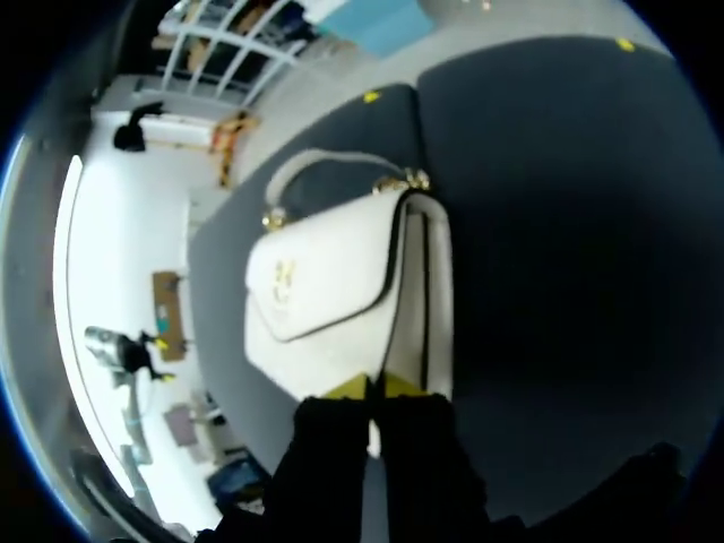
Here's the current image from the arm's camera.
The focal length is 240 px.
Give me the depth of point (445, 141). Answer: 15 cm.
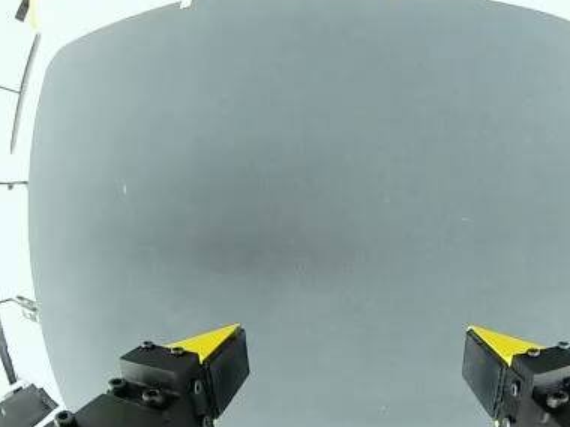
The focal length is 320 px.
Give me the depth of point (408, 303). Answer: 30 cm.
